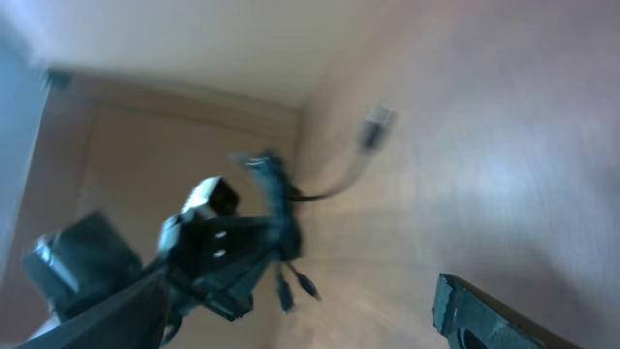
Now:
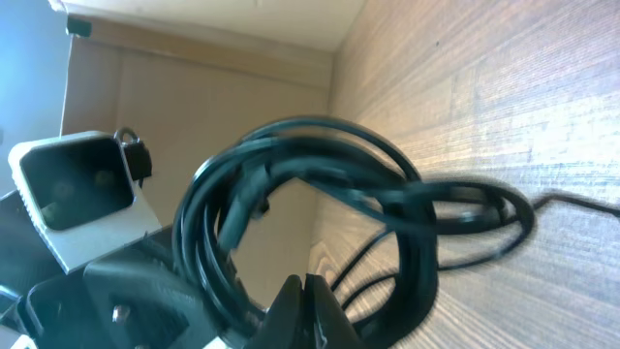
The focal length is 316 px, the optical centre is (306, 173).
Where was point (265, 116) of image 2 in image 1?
[236, 165]
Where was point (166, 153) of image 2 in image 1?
[136, 199]
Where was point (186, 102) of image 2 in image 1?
[160, 150]
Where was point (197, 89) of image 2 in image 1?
[171, 139]
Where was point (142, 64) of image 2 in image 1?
[118, 114]
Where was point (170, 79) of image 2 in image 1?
[145, 129]
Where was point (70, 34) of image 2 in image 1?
[47, 85]
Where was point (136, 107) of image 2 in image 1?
[108, 154]
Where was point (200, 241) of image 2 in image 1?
moved
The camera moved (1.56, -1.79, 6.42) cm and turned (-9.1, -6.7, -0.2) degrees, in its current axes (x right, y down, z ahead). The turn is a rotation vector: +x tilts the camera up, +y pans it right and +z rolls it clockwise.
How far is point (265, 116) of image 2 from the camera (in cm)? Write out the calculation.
In image 1: (236, 165)
Lens distortion: small
Corrected for the turn = (236, 165) rotated by (9.1, 6.7, 0.2) degrees = (273, 115)
Parallax in x = 273 - 265 = 8 px, too small to triangulate
Estimated depth ≈ 92.2 cm
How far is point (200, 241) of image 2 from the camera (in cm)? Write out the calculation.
In image 1: it moved, so can't triangulate
Estimated depth ≈ 11.3 cm
